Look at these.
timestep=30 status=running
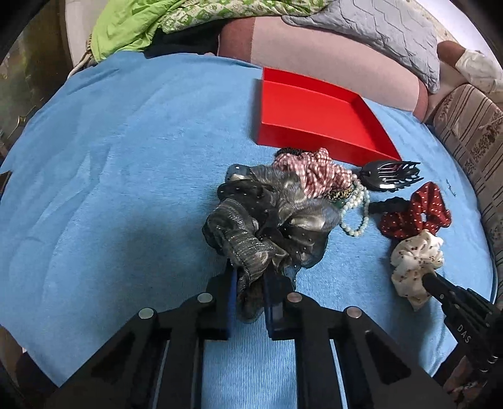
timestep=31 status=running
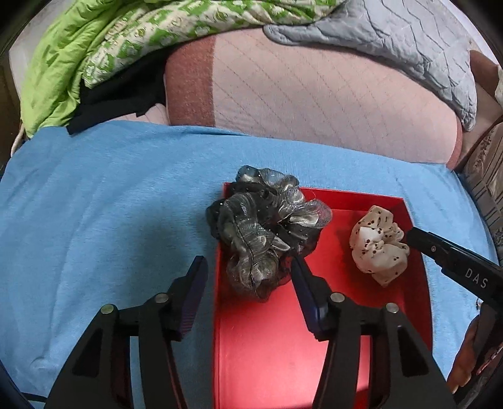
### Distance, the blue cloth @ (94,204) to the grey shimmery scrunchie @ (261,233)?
Going straight from the blue cloth @ (94,204) to the grey shimmery scrunchie @ (261,233) covers 22.2 centimetres.

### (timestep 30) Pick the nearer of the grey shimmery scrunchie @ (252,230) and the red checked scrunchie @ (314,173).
From the camera's viewpoint, the closer of the grey shimmery scrunchie @ (252,230) and the red checked scrunchie @ (314,173) is the grey shimmery scrunchie.

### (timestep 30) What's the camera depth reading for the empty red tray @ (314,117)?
The distance from the camera to the empty red tray @ (314,117) is 30.1 centimetres.

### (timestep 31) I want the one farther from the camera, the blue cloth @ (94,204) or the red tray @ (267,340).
When the blue cloth @ (94,204) and the red tray @ (267,340) are compared by camera distance, the farther is the blue cloth.

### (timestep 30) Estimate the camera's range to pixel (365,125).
Pixel (365,125) lies at roughly 32.4 centimetres from the camera.

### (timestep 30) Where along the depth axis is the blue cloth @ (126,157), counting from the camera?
The scene depth at the blue cloth @ (126,157) is 19.8 centimetres.

